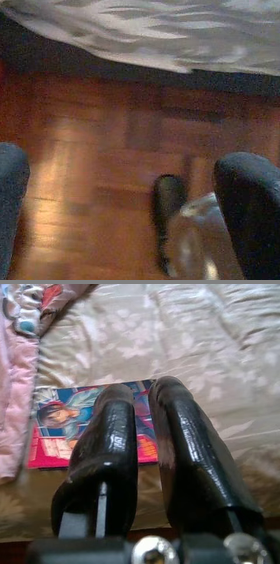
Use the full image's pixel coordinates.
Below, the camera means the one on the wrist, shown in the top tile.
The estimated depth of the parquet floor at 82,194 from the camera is 66.5 cm.
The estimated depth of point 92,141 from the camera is 66.8 cm.
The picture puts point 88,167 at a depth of 66.7 cm.
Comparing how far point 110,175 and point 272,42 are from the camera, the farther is point 110,175.
